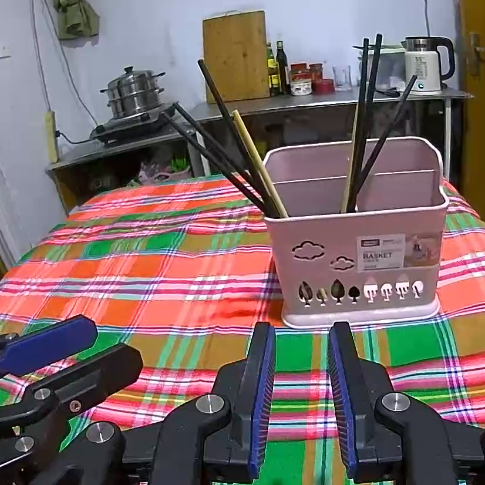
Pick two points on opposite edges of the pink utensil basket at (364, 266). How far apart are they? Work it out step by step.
Actual size: about 13.4 cm
Edges: (271, 239), (443, 226)
Apparent size = sqrt((443 - 271)^2 + (239 - 226)^2) = 172 px
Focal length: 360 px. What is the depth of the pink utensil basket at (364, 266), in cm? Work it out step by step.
Distance from the camera = focal length * actual size / apparent size = 360 * 13.4 / 172 = 28.0 cm
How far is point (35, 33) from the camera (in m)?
1.093
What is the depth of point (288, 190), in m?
0.304
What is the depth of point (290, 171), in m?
0.343
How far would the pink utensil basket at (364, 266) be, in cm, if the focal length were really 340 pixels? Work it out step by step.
Distance from the camera = focal length * actual size / apparent size = 340 * 13.4 / 172 = 26.5 cm
